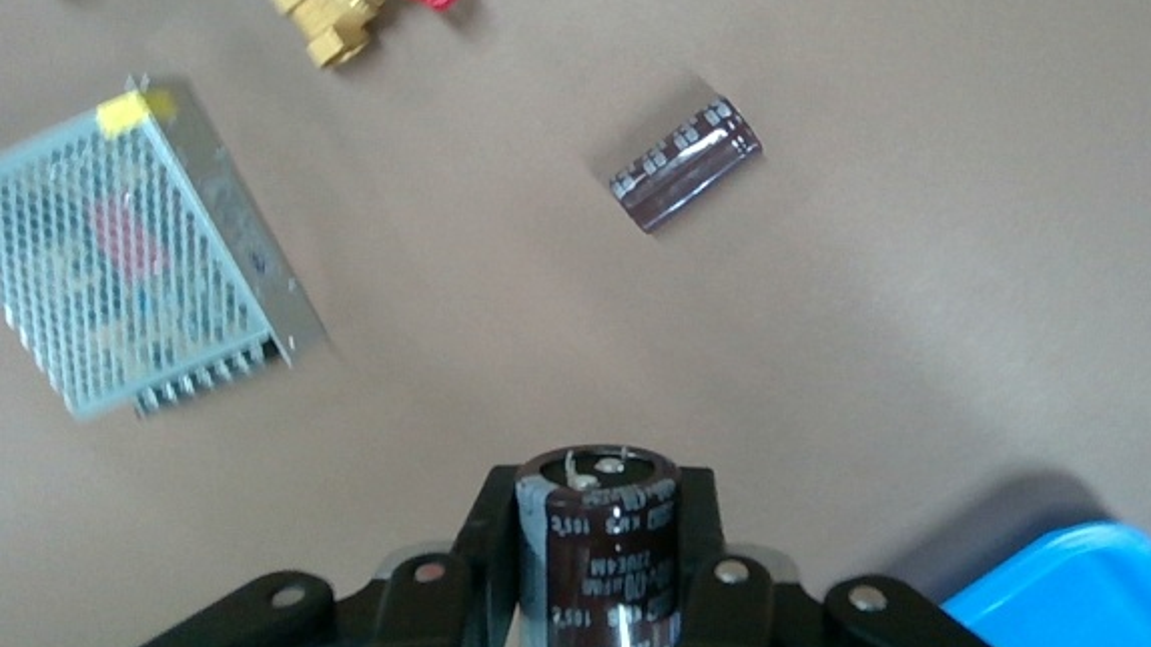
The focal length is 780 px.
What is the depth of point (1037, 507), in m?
0.39
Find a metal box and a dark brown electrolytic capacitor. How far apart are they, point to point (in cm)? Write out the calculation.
Metal box: pixel (149, 287), depth ≈ 32.7 cm
Dark brown electrolytic capacitor: pixel (714, 141), depth ≈ 31.6 cm
Offset in the image plane ≈ 24.6 cm
Depth offset = 32.7 − 31.6 = 1.1 cm
Straight-line distance = √(offset in the image plane² + depth offset²) = √(24.6² + 1.1²) = 24.6 cm
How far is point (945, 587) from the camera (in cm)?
40.1
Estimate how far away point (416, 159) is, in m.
0.34
